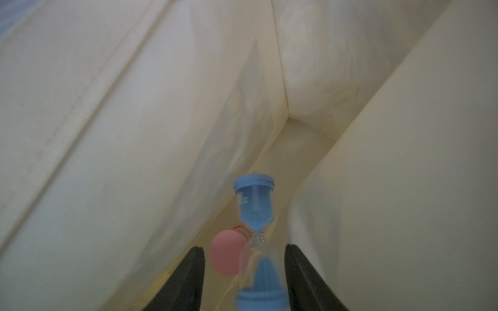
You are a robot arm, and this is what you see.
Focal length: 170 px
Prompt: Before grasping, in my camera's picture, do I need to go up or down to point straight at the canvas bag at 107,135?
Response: up

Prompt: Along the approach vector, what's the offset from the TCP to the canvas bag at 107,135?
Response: around 2.7 cm

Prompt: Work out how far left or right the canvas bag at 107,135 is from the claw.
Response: left by 7.6 cm

